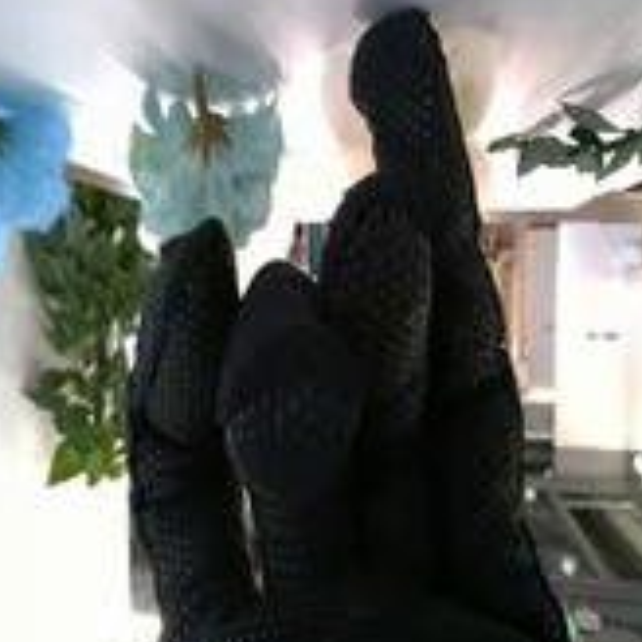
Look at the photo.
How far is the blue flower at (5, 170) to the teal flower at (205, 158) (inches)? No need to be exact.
3 inches

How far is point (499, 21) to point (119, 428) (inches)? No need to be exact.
121 inches

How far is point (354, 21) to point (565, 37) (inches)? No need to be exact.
2 inches

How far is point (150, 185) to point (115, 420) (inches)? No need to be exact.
118 inches

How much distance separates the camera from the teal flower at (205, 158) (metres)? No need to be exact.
0.13 metres

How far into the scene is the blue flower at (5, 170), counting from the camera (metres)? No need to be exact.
0.15 metres

